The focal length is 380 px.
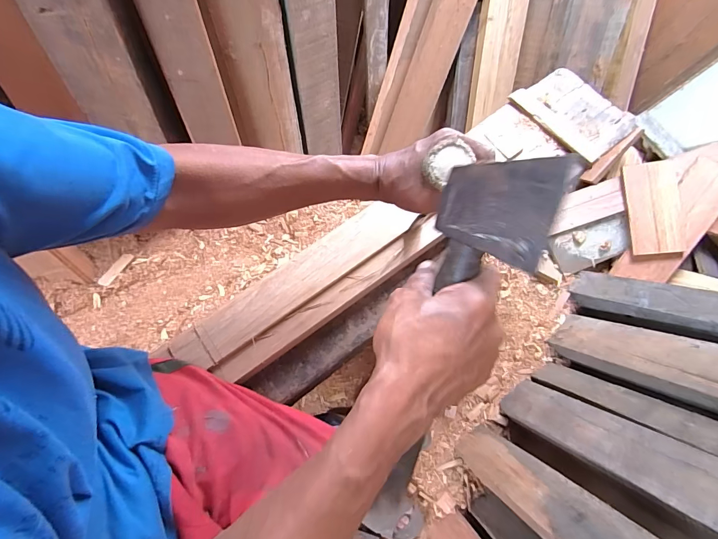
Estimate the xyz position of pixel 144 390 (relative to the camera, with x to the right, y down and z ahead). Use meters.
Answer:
(-0.234, 0.132, 0.411)

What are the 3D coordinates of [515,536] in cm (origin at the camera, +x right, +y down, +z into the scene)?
(35.2, 60.0, 84.6)

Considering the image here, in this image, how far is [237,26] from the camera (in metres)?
0.688

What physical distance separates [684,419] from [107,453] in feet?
3.119

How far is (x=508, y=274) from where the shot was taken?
116.5 centimetres

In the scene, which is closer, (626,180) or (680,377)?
(680,377)

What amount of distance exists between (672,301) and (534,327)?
1.124 ft

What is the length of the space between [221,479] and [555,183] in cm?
44.9

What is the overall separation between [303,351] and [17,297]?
370 millimetres

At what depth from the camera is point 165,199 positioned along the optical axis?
347mm

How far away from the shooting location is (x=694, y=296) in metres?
0.842

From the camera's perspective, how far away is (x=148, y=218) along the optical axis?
341 millimetres

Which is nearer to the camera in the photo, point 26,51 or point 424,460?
point 26,51

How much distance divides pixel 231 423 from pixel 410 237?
0.357 m

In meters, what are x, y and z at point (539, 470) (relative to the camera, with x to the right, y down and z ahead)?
(0.389, 0.433, 0.811)

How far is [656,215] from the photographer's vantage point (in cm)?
110.8

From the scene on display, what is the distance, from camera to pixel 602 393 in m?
0.910

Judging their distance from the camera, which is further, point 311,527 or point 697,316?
point 697,316

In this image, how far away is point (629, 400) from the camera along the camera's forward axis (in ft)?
2.778

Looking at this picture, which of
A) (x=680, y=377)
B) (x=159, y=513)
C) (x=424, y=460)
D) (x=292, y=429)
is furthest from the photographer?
(x=424, y=460)

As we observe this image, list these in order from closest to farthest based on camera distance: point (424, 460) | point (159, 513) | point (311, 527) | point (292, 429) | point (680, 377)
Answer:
point (311, 527)
point (159, 513)
point (292, 429)
point (680, 377)
point (424, 460)

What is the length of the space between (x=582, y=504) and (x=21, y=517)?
811 millimetres

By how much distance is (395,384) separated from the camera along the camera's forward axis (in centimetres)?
25.5
